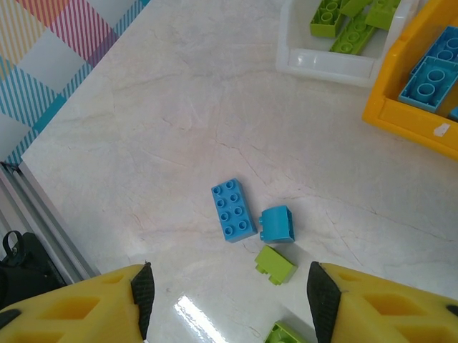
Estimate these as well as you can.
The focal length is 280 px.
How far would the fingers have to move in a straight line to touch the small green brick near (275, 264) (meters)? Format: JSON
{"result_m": 0.175}
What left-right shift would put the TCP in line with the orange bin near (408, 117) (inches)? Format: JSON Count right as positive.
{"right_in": 6.3}
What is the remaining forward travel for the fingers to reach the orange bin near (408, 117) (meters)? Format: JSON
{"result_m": 0.177}
